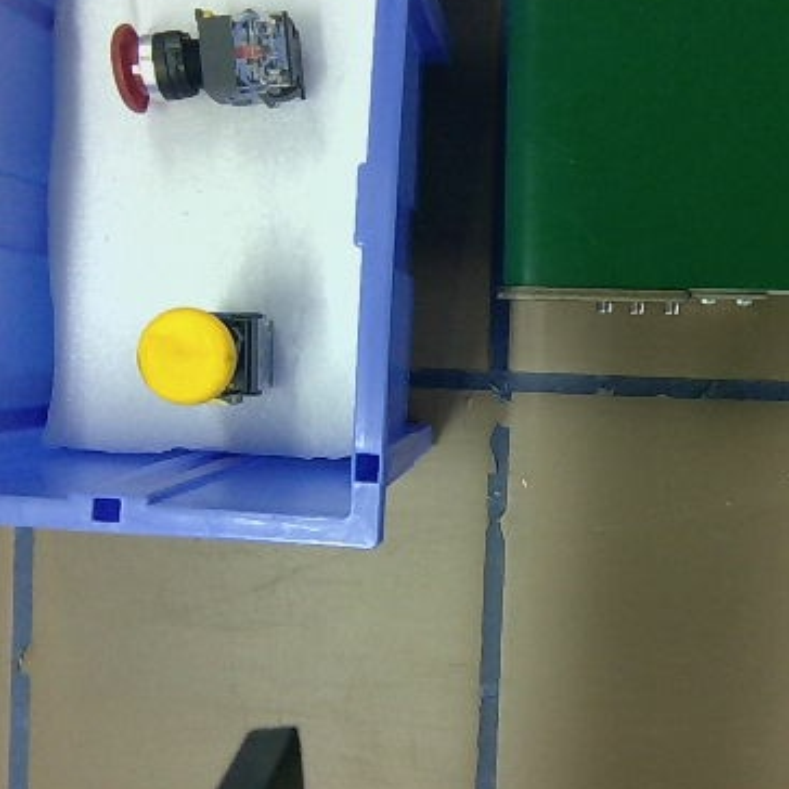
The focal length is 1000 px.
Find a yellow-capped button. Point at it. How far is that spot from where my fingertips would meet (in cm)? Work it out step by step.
Where the fingertips would meet: at (601, 748), depth ≈ 16.0 cm
Yellow-capped button: at (187, 352), depth ≈ 39.0 cm
Forward = object depth - fingertip depth = 39.0 - 16.0 = 23.0 cm
Right of the fingertips ≈ -14.3 cm
Down from the fingertips ≈ -7.1 cm
Distance = √(forward² + right² + down²) = √(23.0² + (-14.3)² + (-7.1)²) = 28.0 cm
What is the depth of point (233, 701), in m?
0.51
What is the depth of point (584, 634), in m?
0.50
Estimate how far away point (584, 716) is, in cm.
50.3
